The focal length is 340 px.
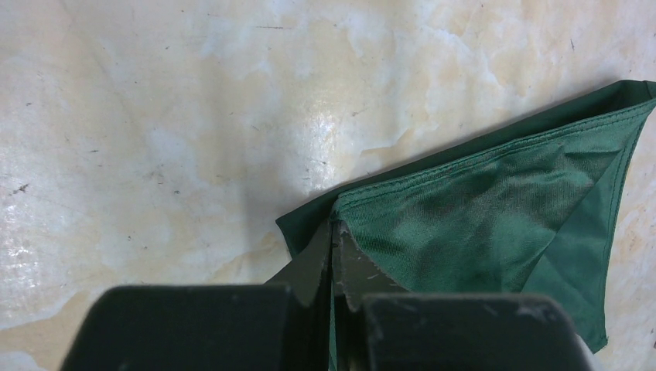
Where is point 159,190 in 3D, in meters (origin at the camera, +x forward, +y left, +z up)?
(0.121, 0.063, -0.002)

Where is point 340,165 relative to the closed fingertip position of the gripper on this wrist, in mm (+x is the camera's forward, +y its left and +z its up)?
(0, -3, 28)

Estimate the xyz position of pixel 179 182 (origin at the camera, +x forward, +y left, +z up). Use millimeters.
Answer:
(123, 57, 1)

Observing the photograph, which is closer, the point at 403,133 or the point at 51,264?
the point at 51,264

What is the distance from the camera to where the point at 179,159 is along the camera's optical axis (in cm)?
12.1

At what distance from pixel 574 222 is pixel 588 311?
4.18 inches

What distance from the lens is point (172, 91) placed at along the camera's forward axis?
114 mm

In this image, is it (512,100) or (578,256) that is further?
(578,256)

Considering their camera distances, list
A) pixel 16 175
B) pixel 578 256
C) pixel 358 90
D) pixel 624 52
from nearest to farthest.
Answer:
pixel 16 175 < pixel 358 90 < pixel 624 52 < pixel 578 256

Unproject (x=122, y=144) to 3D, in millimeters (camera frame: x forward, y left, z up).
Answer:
(113, 72, 14)

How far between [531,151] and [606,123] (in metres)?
0.064

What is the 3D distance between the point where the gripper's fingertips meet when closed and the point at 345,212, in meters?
0.011

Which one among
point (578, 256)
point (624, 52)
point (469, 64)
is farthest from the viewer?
point (578, 256)

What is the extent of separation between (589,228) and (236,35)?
277 millimetres

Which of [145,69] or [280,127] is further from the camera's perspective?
[280,127]

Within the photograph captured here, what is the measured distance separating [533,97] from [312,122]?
134 millimetres

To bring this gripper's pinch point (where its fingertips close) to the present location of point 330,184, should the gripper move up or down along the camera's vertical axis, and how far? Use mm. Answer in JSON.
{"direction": "up", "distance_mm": 20}

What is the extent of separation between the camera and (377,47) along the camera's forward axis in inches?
5.56

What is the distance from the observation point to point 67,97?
103mm

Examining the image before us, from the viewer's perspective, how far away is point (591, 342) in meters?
0.304

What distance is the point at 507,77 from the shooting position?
177mm

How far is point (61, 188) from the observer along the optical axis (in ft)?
0.357

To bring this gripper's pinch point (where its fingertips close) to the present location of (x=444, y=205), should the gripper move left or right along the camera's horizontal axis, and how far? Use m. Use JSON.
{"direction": "right", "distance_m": 0.061}

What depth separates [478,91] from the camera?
0.561 ft

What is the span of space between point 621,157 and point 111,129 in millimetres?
307

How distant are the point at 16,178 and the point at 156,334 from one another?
0.366 ft

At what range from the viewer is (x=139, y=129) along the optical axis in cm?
11.3
